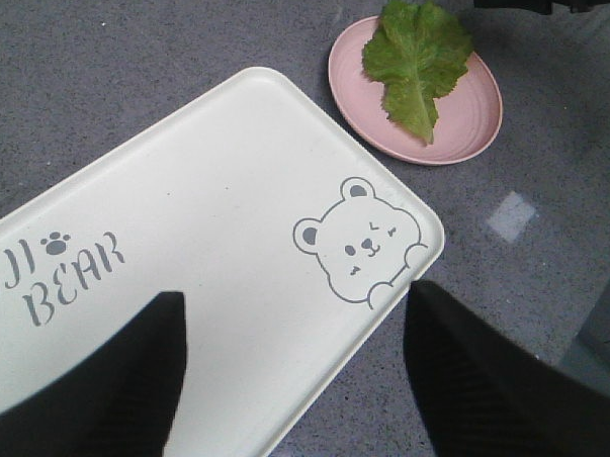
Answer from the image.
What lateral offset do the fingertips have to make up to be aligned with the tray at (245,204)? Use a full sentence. Taken left-right from the claw, the tray at (245,204) is located 3.8cm to the left.
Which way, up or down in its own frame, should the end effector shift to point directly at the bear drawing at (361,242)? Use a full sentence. For pointing at the bear drawing at (361,242), the required vertical shift in the gripper frame is down.
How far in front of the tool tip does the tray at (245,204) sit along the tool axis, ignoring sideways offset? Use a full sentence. In the pointing direction, the distance still to close between the jaws and the tray at (245,204) is 31.9cm.
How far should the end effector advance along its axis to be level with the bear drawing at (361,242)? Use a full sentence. The fingertips would come level with the bear drawing at (361,242) after a forward move of 31.2cm.
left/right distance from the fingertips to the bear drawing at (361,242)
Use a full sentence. Laterally, the bear drawing at (361,242) lies away from the gripper tips by 6.9cm to the right.
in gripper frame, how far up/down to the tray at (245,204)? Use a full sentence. The TCP, moving up or down in the gripper frame to center on the tray at (245,204), needs to go 10.7cm down.
